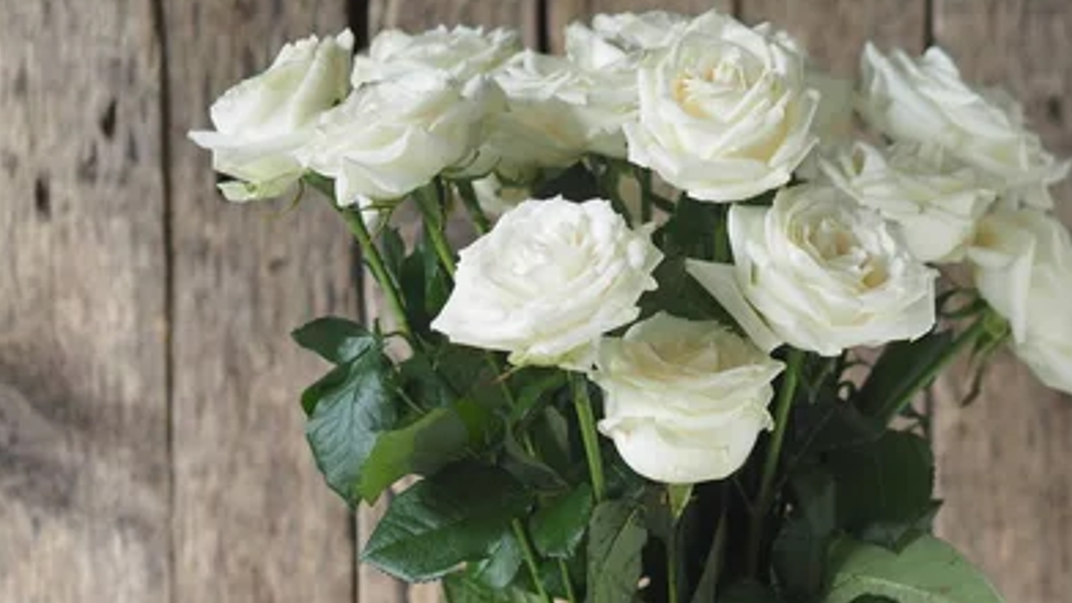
the green leaf at (925, 587) camera distance (m) = 1.36
depth at the green stem at (777, 448) (m) = 1.37
the spot at (215, 61) vs the bouquet of white roses at (662, 385) closest = bouquet of white roses at (662, 385)
depth to the white rose at (823, 272) (m) = 1.30
the spot at (503, 94) z distance from camera (m) = 1.36
